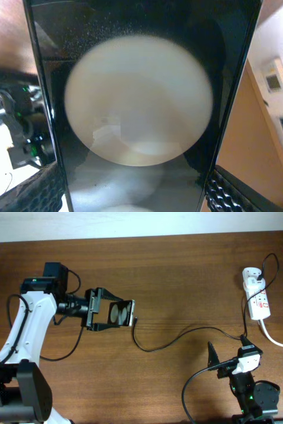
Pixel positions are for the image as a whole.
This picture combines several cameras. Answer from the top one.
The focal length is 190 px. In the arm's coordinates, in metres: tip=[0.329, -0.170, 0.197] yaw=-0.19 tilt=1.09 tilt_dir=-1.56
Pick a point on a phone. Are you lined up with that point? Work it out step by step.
Phone: pixel (138, 26)
Going straight down, the gripper lands at: (136, 173)
Gap right in the image ~ 0.021 m
Gap up in the image ~ 0.035 m
Image right, in the arm's axes = (cos(yaw), sin(yaw)) = (cos(-0.19), sin(-0.19)) = (0.982, -0.189)
Image up, in the arm's axes = (-sin(yaw), cos(yaw)) = (0.189, 0.982)
Move = gap right * image right + gap up * image up = 0.021 * (0.982, -0.189) + 0.035 * (0.189, 0.982) = (0.027, 0.030) m
Target = tip + move = (0.329, -0.170) + (0.027, 0.030) = (0.356, -0.140) m
Length of the move = sqrt(0.027**2 + 0.030**2) = 0.040 m
Lined up (within 0.02 m)? 0.040 >= 0.02, so no
